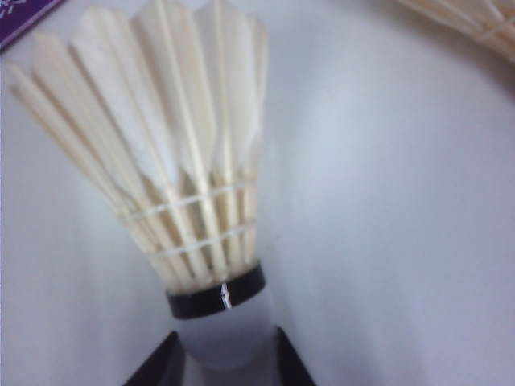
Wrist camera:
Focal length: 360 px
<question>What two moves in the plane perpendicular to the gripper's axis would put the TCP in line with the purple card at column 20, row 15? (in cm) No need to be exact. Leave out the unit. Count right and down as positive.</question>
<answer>-8, -7</answer>
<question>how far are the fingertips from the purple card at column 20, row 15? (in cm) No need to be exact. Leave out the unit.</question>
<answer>14</answer>
